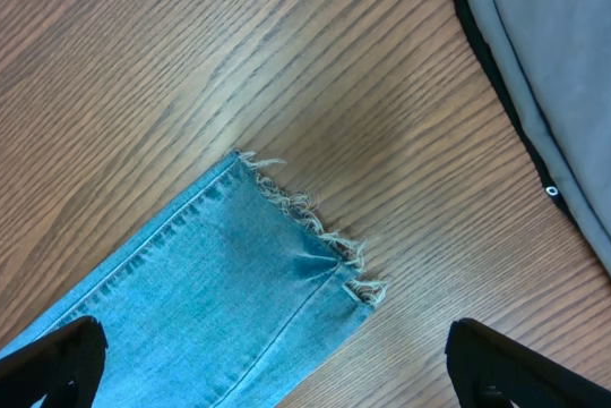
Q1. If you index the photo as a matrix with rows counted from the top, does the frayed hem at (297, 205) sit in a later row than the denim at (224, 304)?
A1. No

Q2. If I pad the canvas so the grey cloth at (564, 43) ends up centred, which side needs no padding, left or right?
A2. Left

